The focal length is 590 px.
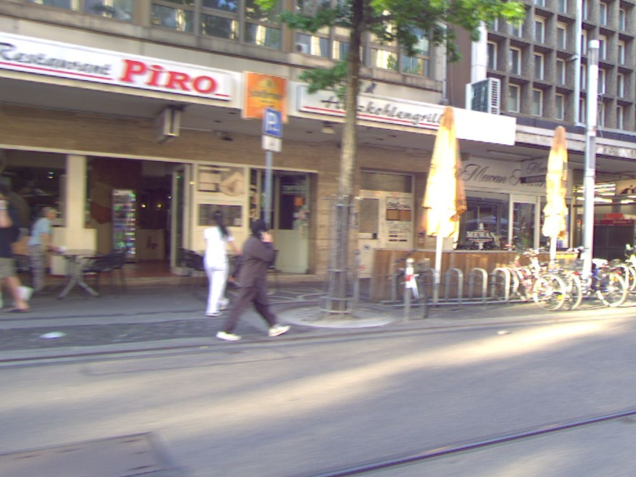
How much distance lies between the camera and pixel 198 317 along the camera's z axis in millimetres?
8877

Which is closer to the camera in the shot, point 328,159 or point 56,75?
point 56,75

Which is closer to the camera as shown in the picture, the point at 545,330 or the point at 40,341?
the point at 40,341

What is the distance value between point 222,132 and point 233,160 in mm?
606

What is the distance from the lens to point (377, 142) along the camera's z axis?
14.4m

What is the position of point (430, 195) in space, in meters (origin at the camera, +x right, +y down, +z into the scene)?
(2.06, -0.76, 10.50)

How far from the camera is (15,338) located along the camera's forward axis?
734cm

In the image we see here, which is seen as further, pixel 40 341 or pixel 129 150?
pixel 129 150

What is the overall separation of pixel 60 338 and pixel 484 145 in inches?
419

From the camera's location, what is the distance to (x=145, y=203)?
26.4 metres

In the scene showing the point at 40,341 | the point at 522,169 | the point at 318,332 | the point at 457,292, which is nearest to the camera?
the point at 40,341

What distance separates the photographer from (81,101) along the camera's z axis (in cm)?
1101

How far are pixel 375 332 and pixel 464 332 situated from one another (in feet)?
4.16

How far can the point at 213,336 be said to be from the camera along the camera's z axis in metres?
7.72

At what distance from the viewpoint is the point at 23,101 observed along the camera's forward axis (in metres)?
11.3

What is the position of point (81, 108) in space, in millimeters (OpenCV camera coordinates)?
(-4434, -2377, 11695)

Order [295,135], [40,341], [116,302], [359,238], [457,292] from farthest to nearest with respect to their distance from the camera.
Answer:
[359,238] → [295,135] → [457,292] → [116,302] → [40,341]

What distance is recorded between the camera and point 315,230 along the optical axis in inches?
544

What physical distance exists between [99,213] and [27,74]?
8.82m

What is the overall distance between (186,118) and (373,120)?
3689mm

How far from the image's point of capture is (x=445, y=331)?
8254mm

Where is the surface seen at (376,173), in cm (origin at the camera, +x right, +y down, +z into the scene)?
(155, -162, 1508)

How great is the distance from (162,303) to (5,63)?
13.3ft
